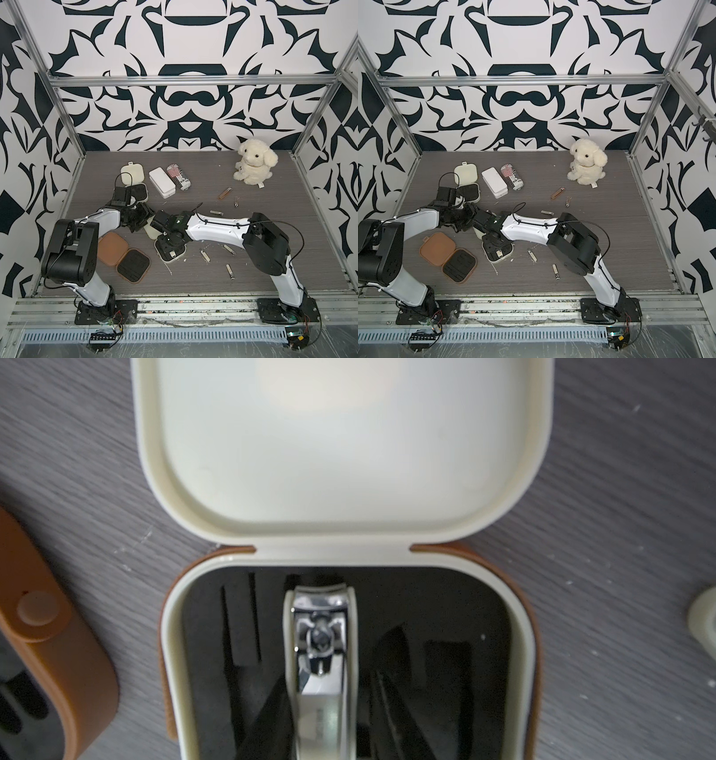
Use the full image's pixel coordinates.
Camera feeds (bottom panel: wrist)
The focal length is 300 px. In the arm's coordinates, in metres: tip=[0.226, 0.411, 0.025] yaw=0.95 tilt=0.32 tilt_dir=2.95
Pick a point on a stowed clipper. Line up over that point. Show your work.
Stowed clipper: pixel (321, 645)
Going straight down, the gripper lands at: (346, 686)
Offset right in the picture ≈ -0.005 m
Offset up in the picture ≈ 0.020 m
Picture right, in the arm's axes = (cos(yaw), sin(yaw)) = (cos(0.95), sin(0.95)) = (0.582, 0.813)
Picture up, in the arm's axes = (-sin(yaw), cos(yaw)) = (-0.813, 0.582)
Move = offset right × picture right + offset up × picture up = -0.005 × (0.582, 0.813) + 0.020 × (-0.813, 0.582) = (-0.019, 0.008) m
Goal = tip + move = (0.226, 0.411) + (-0.019, 0.008) = (0.207, 0.419) m
Distance to move = √((-0.019)² + 0.008²) = 0.021 m
Lined up before the move (within 0.02 m)? 0.021 ≥ 0.02, so no
